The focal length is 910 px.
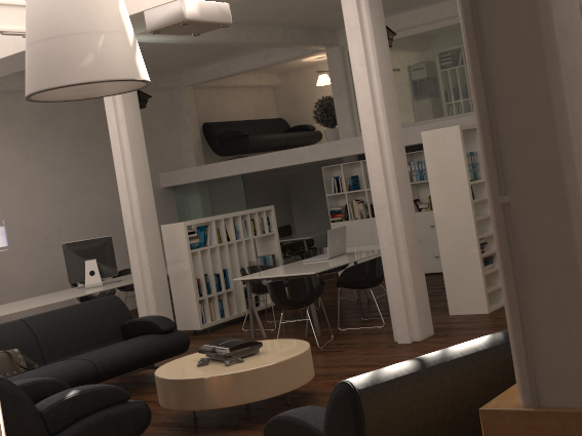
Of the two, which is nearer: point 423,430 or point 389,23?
point 423,430

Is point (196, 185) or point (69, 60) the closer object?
point (69, 60)

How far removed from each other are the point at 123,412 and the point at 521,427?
4.95 m

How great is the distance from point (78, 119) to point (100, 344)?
30.2 feet

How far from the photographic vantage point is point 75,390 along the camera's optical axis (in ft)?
26.0

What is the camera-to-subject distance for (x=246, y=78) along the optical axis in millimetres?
24266

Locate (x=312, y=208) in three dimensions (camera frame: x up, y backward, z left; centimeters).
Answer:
(26, -2534, -61)

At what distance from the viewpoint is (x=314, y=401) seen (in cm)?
947

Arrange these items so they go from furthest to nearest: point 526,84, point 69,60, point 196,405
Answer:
point 69,60 > point 196,405 > point 526,84

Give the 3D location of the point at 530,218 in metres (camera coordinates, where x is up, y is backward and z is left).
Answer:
(0.00, -3.74, -1.00)

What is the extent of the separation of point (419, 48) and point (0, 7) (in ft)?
28.1

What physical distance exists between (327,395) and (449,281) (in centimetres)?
409

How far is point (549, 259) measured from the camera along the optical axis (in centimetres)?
372

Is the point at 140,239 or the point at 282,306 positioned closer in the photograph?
the point at 282,306

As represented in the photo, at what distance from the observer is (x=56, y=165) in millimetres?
19683

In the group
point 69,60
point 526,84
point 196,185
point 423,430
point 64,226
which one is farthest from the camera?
point 196,185

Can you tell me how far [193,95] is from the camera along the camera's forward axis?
22.6 metres

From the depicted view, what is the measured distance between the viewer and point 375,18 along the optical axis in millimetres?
11569

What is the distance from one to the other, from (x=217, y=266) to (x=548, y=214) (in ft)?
40.4

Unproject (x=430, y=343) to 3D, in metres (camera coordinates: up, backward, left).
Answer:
(-1.58, -11.44, -1.76)

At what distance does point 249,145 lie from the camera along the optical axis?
870 inches

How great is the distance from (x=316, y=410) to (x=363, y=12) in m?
6.89

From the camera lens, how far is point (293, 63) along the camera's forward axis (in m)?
23.5
